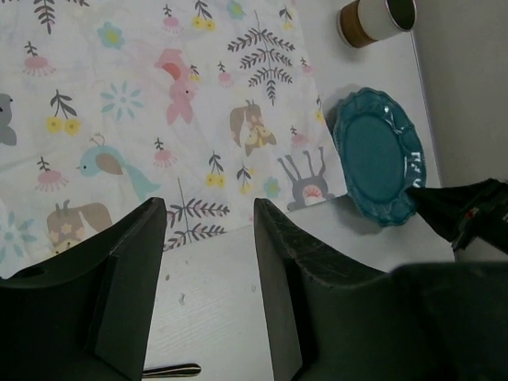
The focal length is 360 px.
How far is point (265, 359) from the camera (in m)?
0.40
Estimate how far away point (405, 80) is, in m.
0.64
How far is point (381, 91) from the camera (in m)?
0.55
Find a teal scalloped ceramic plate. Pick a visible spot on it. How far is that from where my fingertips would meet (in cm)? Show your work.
Where the fingertips would meet: at (207, 204), depth ≈ 14.9 cm
Teal scalloped ceramic plate: at (377, 142), depth ≈ 54.7 cm
Forward = object depth - fingertip depth = 54.7 - 14.9 = 39.8 cm
Right of the fingertips ≈ 24.4 cm
Down from the fingertips ≈ -5.1 cm
Distance = √(forward² + right² + down²) = √(39.8² + 24.4² + (-5.1)²) = 47.0 cm
